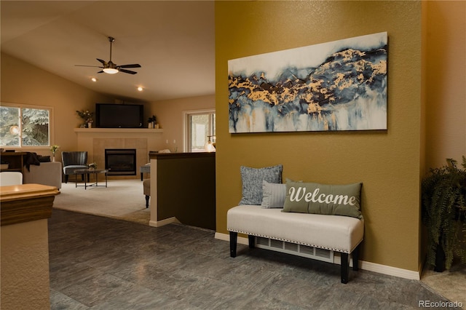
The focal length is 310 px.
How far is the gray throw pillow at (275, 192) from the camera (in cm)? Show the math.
Endpoints: (264, 180), (264, 208)
Real size ≈ 26.4 cm
Apparent size = 208 - 180 = 28 px
Distance = focal length × real size / apparent size = 310 × 26.4 / 28 = 292.3 cm
